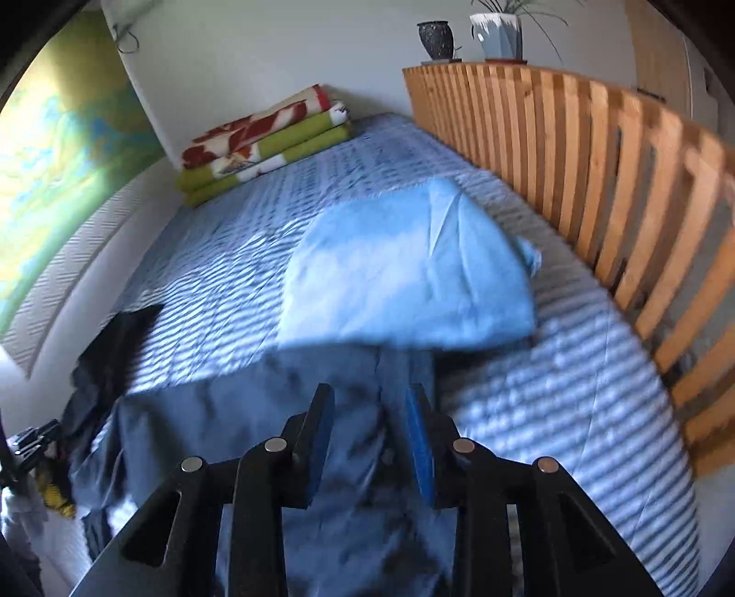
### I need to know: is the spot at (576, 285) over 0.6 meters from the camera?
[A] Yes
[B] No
B

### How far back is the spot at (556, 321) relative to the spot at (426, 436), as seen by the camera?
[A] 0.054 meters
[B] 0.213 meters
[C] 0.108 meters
B

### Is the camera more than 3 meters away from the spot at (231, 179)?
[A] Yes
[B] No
B

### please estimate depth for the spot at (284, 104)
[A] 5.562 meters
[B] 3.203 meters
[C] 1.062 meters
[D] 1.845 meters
C

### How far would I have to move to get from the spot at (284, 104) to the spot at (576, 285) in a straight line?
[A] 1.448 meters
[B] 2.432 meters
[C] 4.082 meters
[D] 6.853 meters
A

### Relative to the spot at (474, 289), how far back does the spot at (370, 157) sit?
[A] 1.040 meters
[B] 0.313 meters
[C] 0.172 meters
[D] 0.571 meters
D

